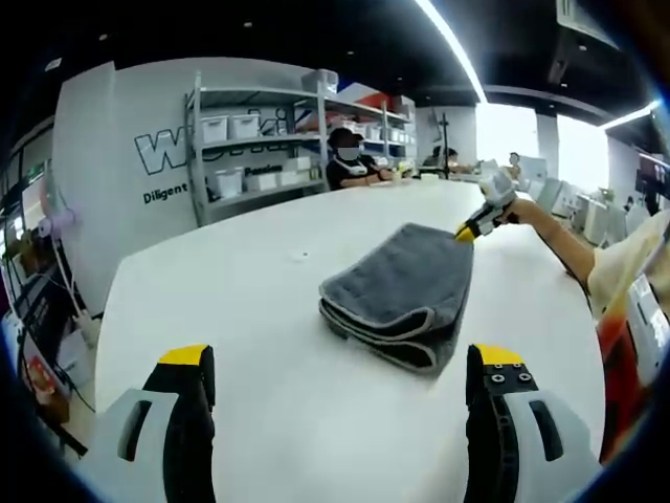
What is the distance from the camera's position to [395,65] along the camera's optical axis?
298.5 centimetres

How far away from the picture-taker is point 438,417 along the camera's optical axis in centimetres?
13.7

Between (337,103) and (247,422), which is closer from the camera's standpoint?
(247,422)

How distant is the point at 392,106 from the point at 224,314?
5.739 metres

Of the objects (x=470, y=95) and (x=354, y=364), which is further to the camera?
(x=470, y=95)

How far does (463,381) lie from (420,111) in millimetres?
6678

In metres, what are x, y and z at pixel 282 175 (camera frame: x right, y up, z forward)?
(-0.629, 0.836, 2.298)

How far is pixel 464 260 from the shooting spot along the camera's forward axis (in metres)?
0.359

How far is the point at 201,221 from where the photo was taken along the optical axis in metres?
2.136

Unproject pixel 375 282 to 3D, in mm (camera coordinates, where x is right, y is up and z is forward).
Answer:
(49, -42, 301)

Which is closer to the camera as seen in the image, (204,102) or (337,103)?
(204,102)

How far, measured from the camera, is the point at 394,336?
7.93 inches

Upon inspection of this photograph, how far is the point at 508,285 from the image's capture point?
29.7 cm

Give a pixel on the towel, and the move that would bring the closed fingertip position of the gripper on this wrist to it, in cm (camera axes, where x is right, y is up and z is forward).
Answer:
[403, 293], offset (8.7, -0.5, 15.5)

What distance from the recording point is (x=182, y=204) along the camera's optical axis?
196.1 centimetres

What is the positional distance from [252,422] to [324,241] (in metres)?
0.435

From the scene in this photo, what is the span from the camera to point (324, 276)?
38.3 cm

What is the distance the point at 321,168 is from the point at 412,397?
2706mm
